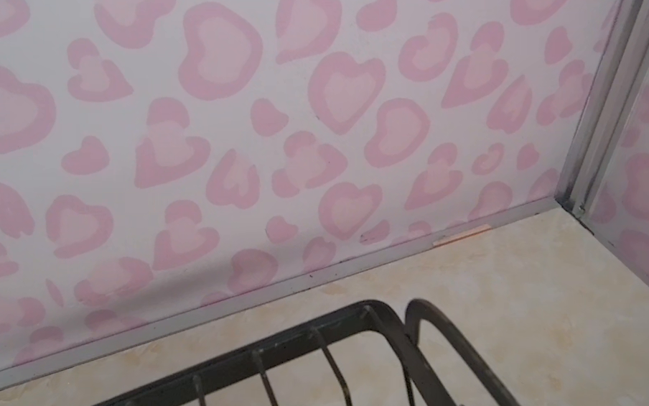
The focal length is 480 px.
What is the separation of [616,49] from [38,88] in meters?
0.536

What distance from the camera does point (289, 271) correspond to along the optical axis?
546mm

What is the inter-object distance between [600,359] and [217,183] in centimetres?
37.9

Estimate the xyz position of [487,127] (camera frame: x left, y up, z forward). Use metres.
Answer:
(-0.172, 0.075, 0.532)

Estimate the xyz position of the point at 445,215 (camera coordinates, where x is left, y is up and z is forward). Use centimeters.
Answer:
(-14.1, -1.5, 58.9)

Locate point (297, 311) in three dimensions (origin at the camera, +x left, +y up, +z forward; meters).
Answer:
(0.031, -0.105, 0.496)

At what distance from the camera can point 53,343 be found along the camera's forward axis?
1.569ft

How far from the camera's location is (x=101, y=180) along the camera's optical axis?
402mm

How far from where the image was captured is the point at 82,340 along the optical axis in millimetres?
490

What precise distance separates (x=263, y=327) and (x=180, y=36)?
0.268 meters

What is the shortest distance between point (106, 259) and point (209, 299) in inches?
4.80

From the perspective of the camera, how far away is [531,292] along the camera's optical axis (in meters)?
0.506

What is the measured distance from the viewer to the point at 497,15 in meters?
0.454

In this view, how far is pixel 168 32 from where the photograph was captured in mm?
357

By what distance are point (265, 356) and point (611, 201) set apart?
561 mm

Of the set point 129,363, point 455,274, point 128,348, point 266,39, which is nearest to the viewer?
point 266,39

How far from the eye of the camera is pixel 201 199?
0.448m

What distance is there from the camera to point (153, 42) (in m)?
0.358

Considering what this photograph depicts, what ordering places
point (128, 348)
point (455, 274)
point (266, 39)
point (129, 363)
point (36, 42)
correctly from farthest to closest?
point (455, 274), point (128, 348), point (129, 363), point (266, 39), point (36, 42)

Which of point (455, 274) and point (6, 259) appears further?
point (455, 274)

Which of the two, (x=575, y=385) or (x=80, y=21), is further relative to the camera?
(x=575, y=385)

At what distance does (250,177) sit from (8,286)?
243mm
